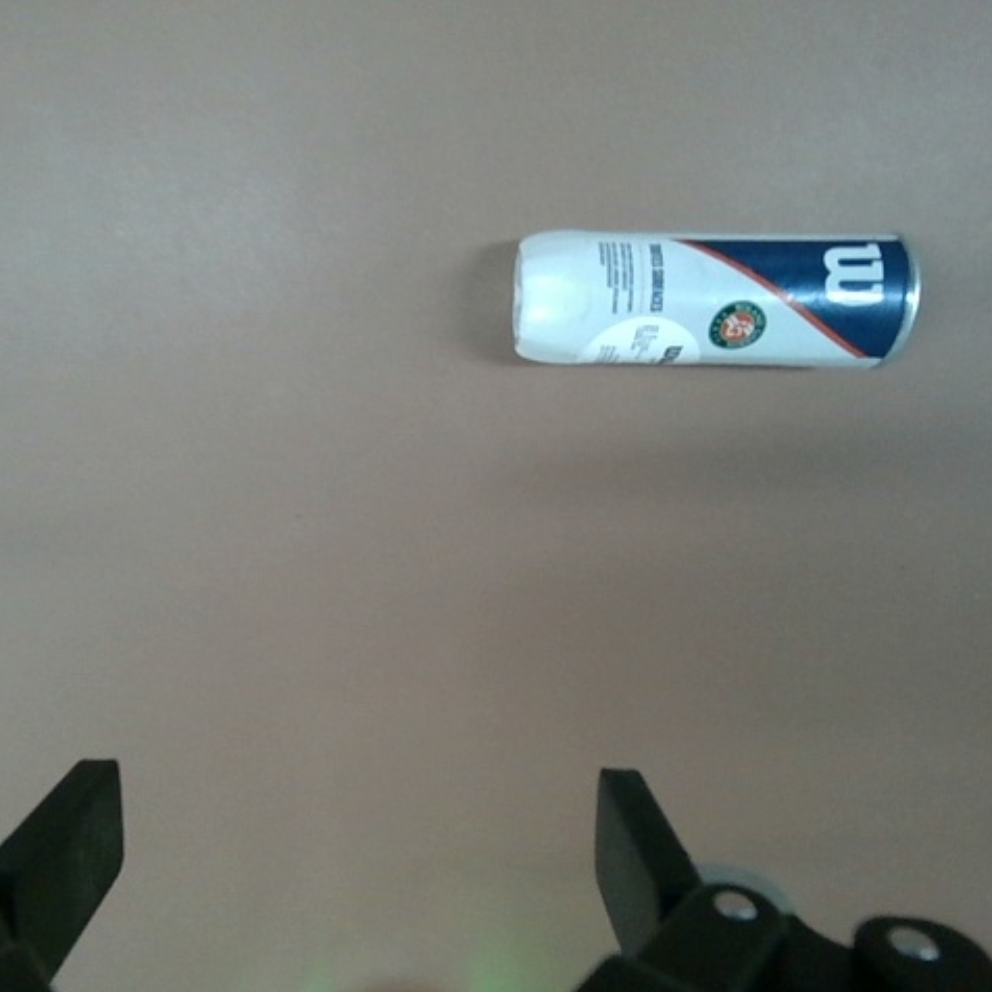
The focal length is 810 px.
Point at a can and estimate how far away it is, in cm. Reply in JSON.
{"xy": [601, 296], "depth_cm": 43.9}
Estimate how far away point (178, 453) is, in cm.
55.0
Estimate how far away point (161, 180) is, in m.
0.50
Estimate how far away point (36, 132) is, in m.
0.49
